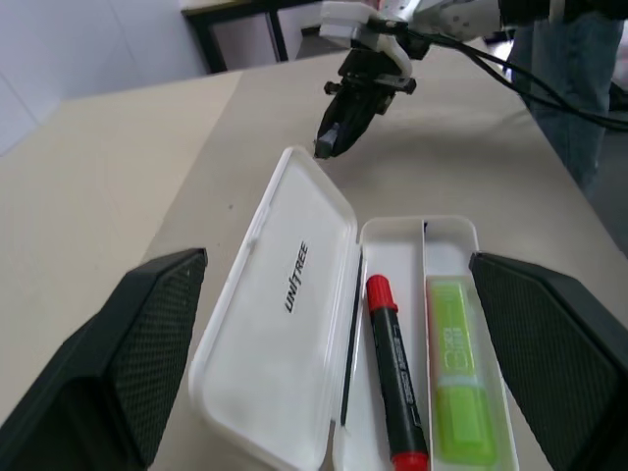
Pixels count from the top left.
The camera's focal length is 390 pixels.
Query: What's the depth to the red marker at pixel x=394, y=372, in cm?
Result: 21.9
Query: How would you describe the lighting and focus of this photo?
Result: Dim and slightly soft
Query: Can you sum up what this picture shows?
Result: An open white plastic case marked UNITREE, holding a black marker with red ends and a light-green item, sits on a pale table between two dark gripper fingers, with another robot arm behind it.
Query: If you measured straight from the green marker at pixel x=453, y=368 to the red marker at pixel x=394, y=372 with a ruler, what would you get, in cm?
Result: 3.5
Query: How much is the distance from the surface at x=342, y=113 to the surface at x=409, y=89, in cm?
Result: 6.7
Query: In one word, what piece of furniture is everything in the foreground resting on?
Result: Table
